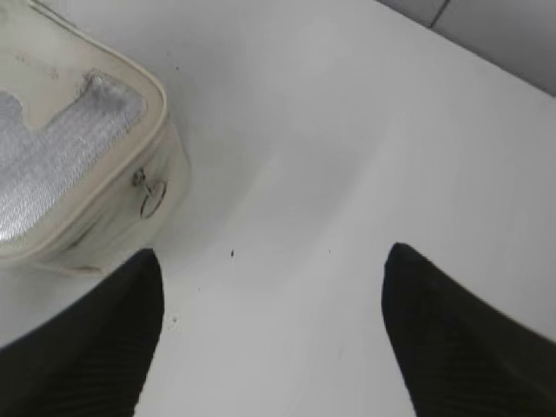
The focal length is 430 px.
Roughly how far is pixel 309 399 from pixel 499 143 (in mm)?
272

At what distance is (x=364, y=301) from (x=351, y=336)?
28mm

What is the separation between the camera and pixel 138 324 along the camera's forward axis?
0.100 m

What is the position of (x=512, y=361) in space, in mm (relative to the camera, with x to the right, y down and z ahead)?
(37, 27, 68)

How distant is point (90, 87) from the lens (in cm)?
28.9

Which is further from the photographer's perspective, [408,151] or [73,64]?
[408,151]

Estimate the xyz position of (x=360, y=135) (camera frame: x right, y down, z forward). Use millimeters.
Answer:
(71, -51, 379)

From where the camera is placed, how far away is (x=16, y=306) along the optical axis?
312 millimetres

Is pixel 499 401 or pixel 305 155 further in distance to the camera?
pixel 305 155

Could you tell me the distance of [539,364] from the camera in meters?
0.067

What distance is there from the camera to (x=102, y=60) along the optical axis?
0.966 feet

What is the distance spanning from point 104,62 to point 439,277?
27.3cm

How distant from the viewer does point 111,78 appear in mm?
290

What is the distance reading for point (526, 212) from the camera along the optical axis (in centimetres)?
36.5

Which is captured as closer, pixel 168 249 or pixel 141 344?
pixel 141 344

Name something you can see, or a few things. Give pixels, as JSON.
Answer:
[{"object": "bag", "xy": [96, 186]}]

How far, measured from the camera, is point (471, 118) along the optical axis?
39.3 cm
